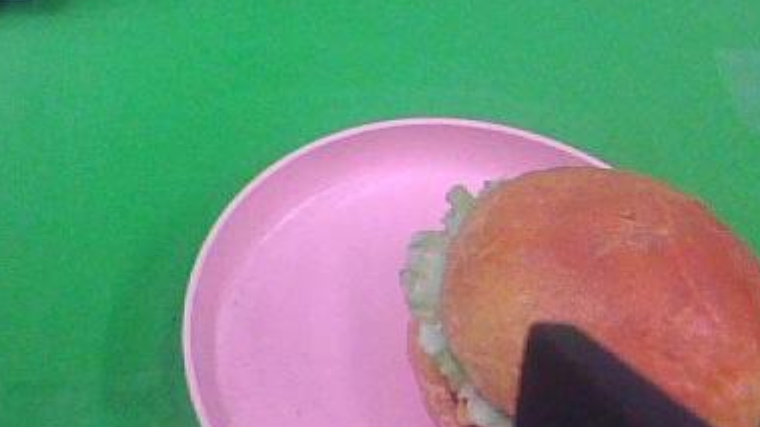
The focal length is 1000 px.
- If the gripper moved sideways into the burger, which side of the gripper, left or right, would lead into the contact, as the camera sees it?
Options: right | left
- right
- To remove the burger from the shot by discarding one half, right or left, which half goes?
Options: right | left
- right
